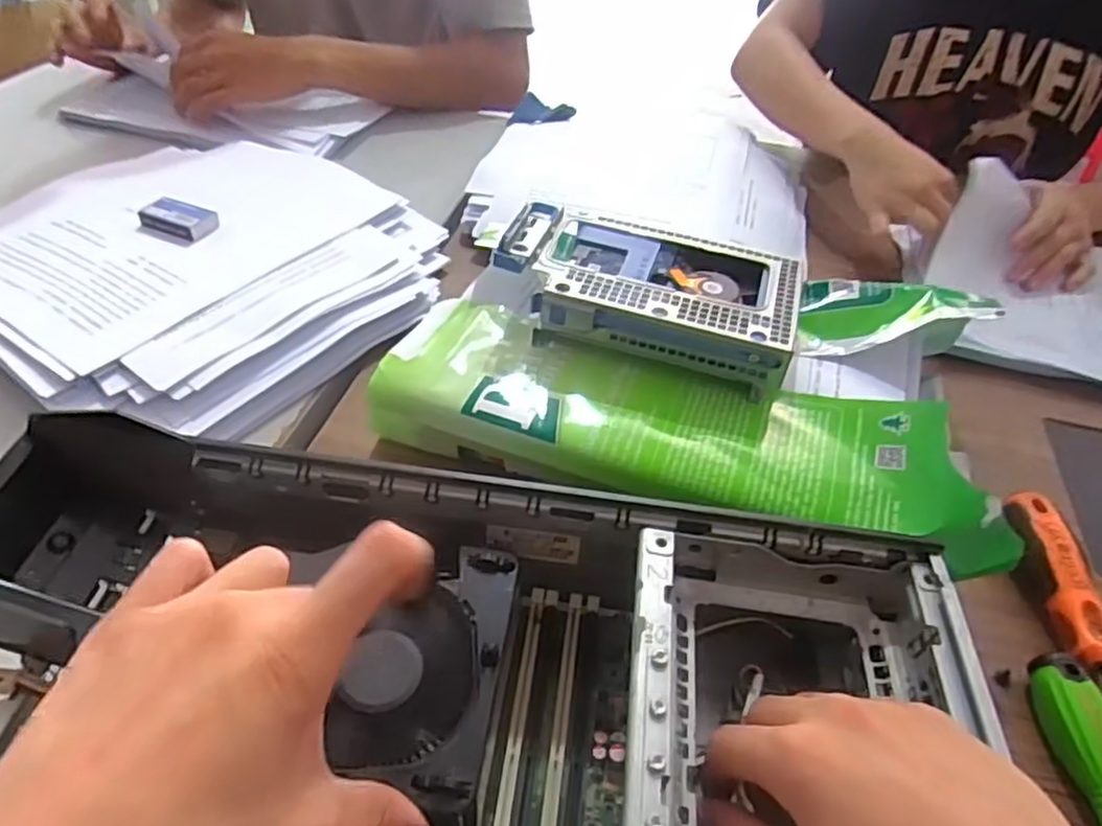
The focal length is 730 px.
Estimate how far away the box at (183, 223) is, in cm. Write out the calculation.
Edge pixels: (141, 209), (214, 231)
Real size ≈ 6.0 cm
Size in the image = √((214 − 141)² + (231 − 209)²) = 76 px
Distance = focal length × real size / size in the image = 730 × 6.0 / 76 = 57.6 cm
